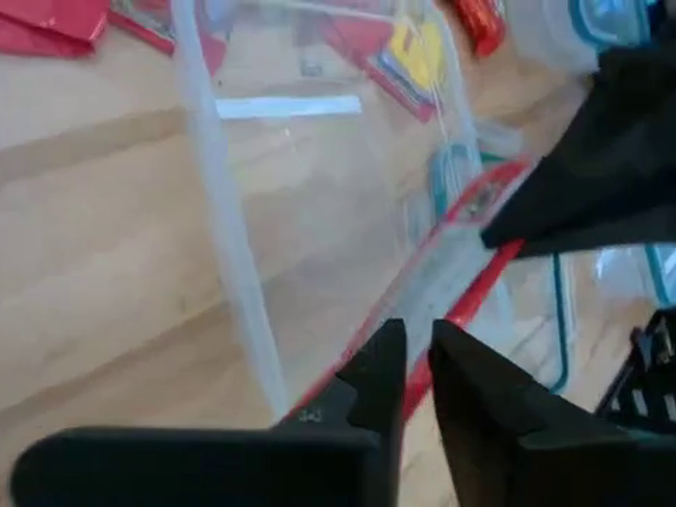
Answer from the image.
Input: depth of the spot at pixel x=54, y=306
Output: 21.5 cm.
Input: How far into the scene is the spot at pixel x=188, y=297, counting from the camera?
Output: 25.0 cm.
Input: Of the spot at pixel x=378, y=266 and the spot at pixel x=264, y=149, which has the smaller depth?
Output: The spot at pixel x=264, y=149.
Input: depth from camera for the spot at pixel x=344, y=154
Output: 32.2 cm.
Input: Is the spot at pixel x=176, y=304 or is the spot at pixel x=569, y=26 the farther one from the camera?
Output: The spot at pixel x=569, y=26.
